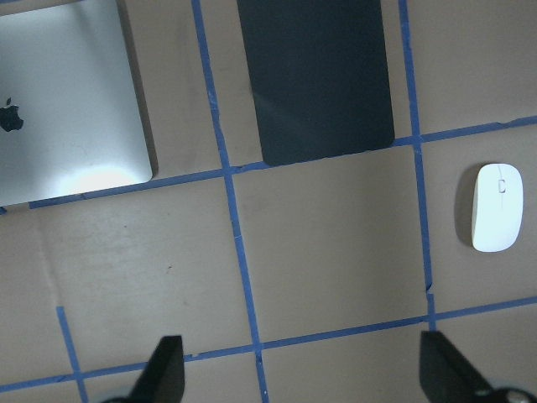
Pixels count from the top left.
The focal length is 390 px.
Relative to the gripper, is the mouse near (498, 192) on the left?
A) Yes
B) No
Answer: B)
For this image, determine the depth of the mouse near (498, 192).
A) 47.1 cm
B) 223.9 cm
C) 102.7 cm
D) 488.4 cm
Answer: A)
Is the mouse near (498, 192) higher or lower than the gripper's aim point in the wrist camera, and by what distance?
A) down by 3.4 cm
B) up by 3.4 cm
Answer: B)
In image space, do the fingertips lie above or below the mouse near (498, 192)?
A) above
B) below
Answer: B)
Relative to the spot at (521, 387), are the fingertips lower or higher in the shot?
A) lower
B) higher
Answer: B)
